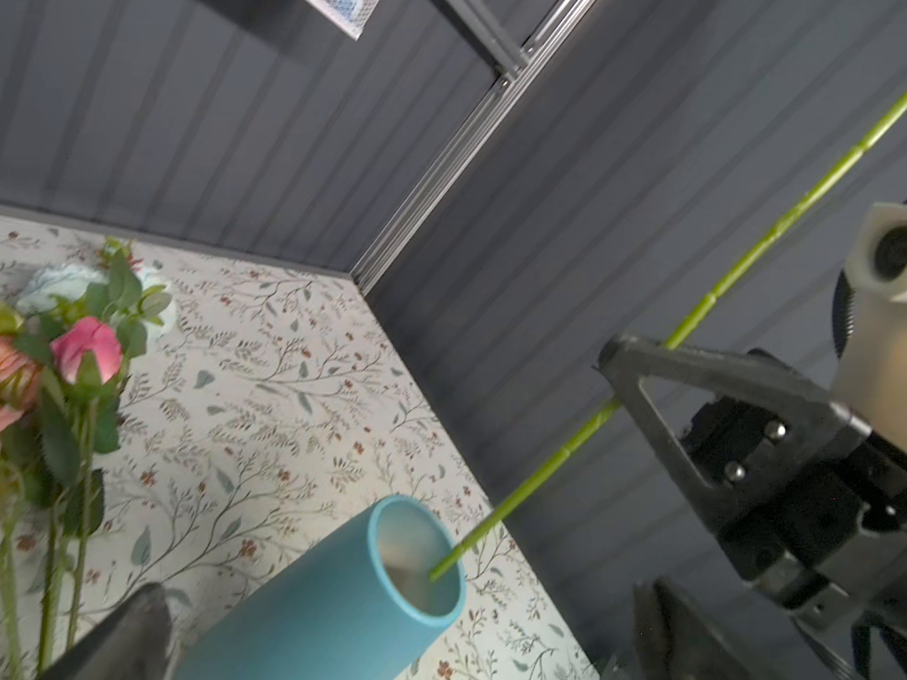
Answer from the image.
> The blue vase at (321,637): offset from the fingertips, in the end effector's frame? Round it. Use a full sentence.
The hand-frame displacement from the fingertips to the blue vase at (321,637) is 0.04 meters left, 0.16 meters down and 0.10 meters forward.
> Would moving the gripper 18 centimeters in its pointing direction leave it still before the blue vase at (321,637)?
no
